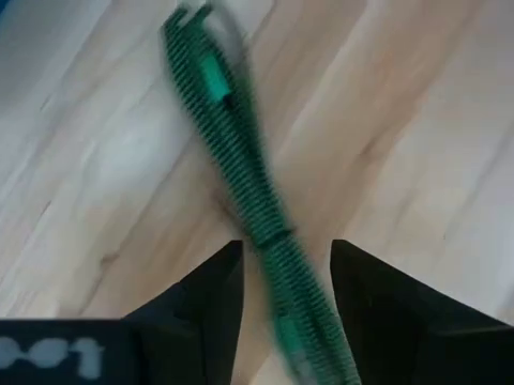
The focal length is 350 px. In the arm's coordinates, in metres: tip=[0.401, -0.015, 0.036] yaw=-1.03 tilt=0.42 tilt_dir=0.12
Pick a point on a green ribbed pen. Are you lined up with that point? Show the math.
Green ribbed pen: pixel (247, 186)
Spot straight below the gripper: (272, 246)
Offset right in the picture: about -0.009 m
Offset up in the picture: about 0.023 m
Picture right, in the arm's axes = (cos(yaw), sin(yaw)) = (cos(-1.03), sin(-1.03)) = (0.515, -0.857)
Picture up, in the arm's axes = (-sin(yaw), cos(yaw)) = (0.857, 0.515)
Move = offset right * picture right + offset up * picture up = -0.009 * (0.515, -0.857) + 0.023 * (0.857, 0.515) = (0.015, 0.020) m
Target = tip + move = (0.401, -0.015) + (0.015, 0.020) = (0.416, 0.005) m
Distance to move = sqrt(0.015^2 + 0.020^2) = 0.025 m
Lined up (within 0.02 m)? 0.025 >= 0.02, so no
